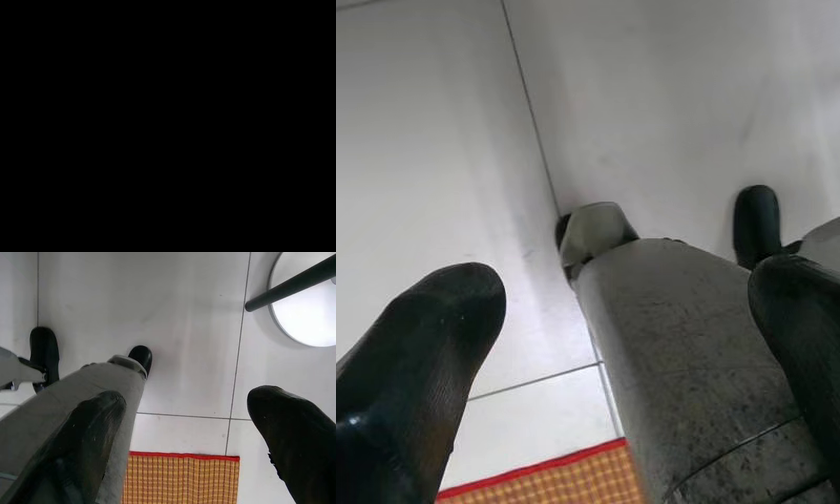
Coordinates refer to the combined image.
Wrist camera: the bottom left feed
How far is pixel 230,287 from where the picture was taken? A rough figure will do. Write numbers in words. Fifty-five centimetres
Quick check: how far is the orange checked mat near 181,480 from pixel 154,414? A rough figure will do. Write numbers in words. Twenty-two centimetres
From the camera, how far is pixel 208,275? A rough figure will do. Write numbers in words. Fifty-five centimetres
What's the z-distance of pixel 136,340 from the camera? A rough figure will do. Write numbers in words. Fifty-seven centimetres
